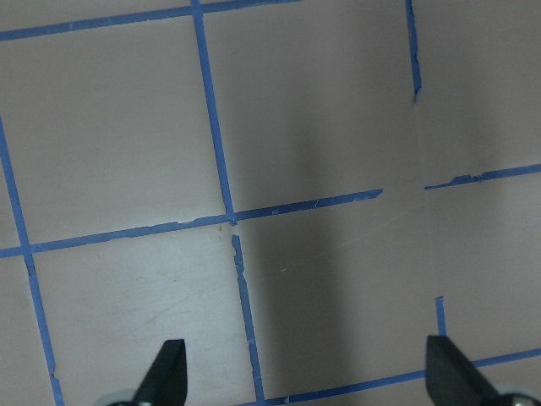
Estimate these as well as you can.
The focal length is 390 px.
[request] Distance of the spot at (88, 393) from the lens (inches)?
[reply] around 18.8 in
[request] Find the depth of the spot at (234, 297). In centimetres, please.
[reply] around 47.8 cm
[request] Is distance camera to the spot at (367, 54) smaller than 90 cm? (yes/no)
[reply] yes
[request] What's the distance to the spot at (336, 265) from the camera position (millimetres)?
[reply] around 483 mm
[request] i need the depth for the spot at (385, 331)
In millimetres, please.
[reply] around 495 mm
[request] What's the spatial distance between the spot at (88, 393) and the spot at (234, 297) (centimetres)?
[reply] around 21.4 cm
